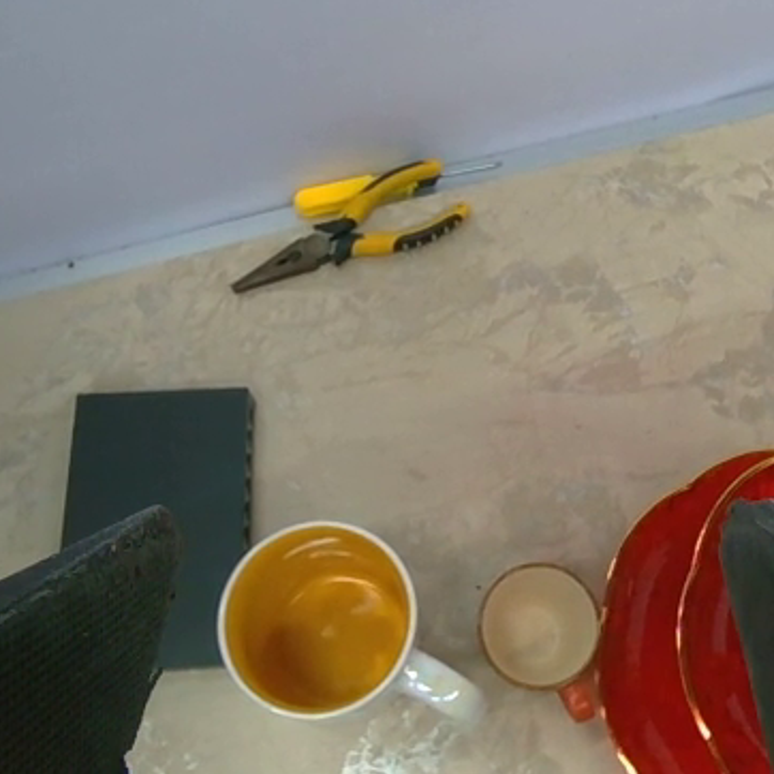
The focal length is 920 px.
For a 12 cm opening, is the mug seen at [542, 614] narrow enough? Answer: yes
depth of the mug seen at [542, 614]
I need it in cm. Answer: 52.5 cm
